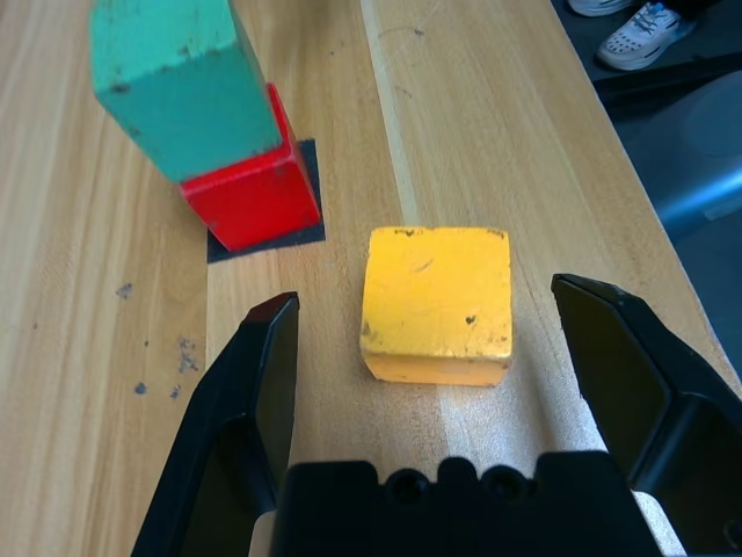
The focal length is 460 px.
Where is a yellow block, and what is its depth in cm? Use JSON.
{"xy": [436, 324], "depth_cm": 13.0}
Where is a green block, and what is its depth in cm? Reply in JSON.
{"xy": [176, 70], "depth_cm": 11.6}
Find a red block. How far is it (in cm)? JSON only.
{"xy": [259, 200], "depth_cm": 16.4}
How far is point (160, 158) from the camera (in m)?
0.139
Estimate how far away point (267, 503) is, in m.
0.085
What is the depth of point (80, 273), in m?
0.196
